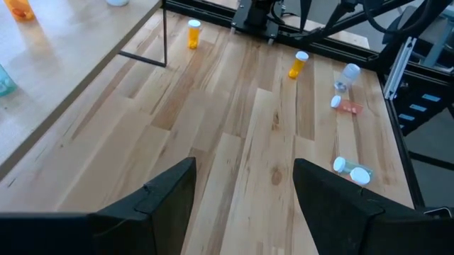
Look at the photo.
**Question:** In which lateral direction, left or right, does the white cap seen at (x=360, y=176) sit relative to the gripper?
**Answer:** For the white cap seen at (x=360, y=176), it's right.

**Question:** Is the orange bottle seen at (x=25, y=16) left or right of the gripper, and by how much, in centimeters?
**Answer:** Close to 26.6 cm to the left.

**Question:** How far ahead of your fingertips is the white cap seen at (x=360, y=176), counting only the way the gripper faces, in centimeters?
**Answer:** Estimated 20.5 cm.

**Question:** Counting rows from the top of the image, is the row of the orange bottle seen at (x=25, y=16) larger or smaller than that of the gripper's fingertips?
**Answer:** The row number is smaller for the orange bottle seen at (x=25, y=16).

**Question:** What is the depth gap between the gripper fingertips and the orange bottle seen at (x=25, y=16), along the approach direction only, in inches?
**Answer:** 8.7 in.

